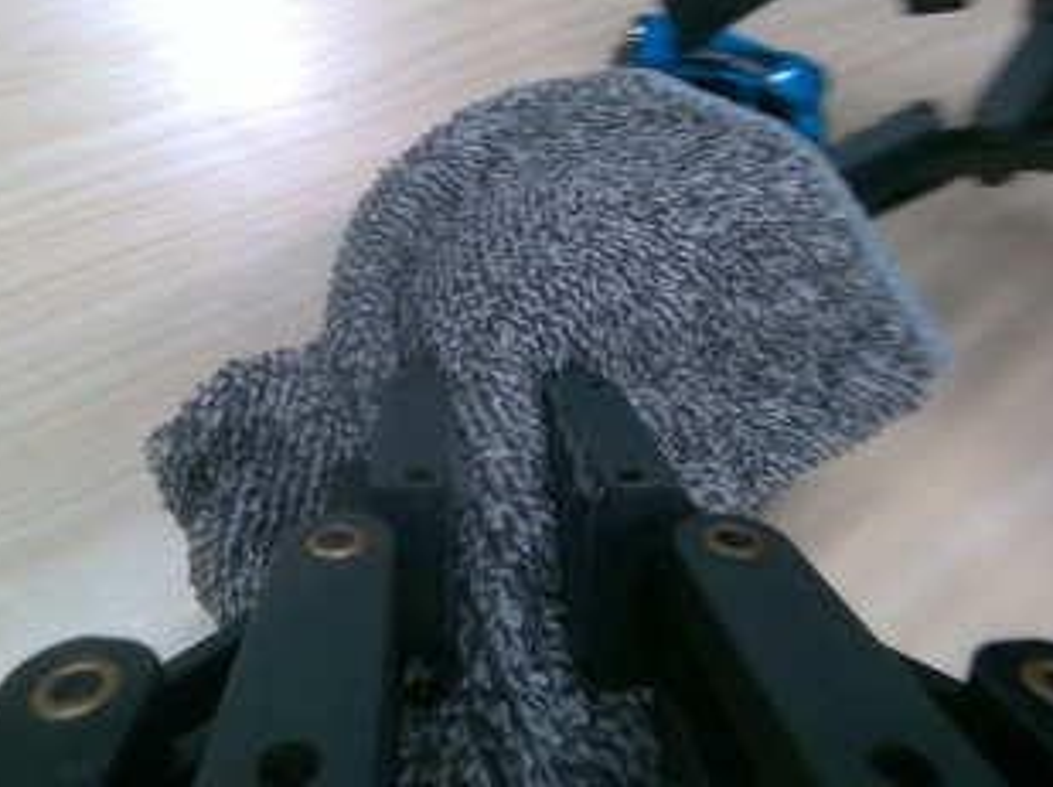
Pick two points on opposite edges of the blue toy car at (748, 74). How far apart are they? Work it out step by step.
Physical size: about 6.4 cm
Edges: (634, 27), (823, 105)
Size in pixels = sqrt((823 - 634)^2 + (105 - 27)^2) = 204 px
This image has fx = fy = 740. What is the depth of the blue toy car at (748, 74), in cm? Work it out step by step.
Distance = focal length * physical size / size in pixels = 740 * 6.4 / 204 = 23.2 cm
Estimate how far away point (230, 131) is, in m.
0.226
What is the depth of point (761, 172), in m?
0.117
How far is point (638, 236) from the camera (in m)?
0.107
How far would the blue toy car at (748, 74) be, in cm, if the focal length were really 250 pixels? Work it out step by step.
Distance = focal length * physical size / size in pixels = 250 * 6.4 / 204 = 7.8 cm
